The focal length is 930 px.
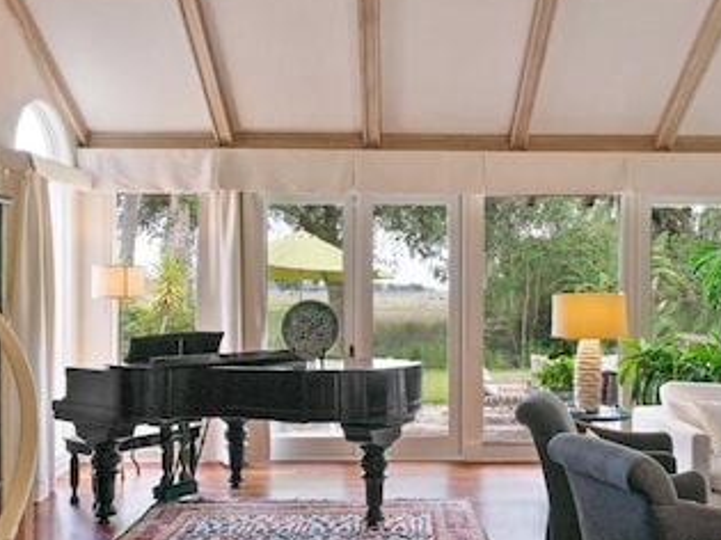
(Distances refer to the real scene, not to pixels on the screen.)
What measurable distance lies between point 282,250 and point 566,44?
9.12ft

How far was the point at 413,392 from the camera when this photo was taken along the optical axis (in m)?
5.41

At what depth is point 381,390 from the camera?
5.13 metres

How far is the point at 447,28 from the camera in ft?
21.0

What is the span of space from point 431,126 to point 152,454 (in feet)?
11.5

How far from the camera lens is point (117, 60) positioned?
6710 millimetres

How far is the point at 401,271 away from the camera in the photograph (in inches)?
303

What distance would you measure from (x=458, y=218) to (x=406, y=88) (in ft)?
4.04

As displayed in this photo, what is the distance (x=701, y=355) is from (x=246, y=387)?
147 inches

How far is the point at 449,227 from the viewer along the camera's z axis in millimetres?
7695

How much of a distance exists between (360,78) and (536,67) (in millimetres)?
1277

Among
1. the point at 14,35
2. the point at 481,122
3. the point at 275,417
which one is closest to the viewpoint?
the point at 275,417

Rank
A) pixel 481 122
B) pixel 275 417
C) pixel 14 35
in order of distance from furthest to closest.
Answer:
pixel 481 122 > pixel 14 35 > pixel 275 417

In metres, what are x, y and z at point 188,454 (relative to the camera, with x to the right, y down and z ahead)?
(-1.17, 1.26, 6.39)

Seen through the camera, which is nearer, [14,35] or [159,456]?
[14,35]

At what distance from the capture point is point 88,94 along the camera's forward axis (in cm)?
710

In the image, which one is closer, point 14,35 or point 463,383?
point 14,35

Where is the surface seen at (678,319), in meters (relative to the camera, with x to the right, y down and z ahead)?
(2.67, 0.41, 7.60)

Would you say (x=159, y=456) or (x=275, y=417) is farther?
(x=159, y=456)

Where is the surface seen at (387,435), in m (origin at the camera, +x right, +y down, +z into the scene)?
(0.16, 0.94, 5.19)

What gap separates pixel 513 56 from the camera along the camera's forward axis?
6.61 m

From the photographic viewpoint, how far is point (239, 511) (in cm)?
583

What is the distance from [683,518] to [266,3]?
4411 millimetres
